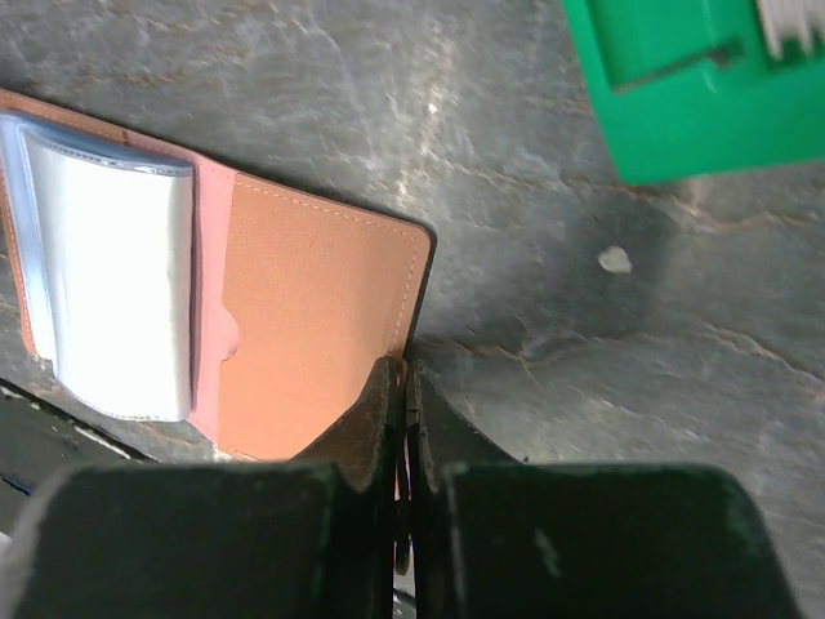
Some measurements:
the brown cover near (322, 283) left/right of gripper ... left
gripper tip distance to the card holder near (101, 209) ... 10 centimetres
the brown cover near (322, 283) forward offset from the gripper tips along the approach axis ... 2 centimetres
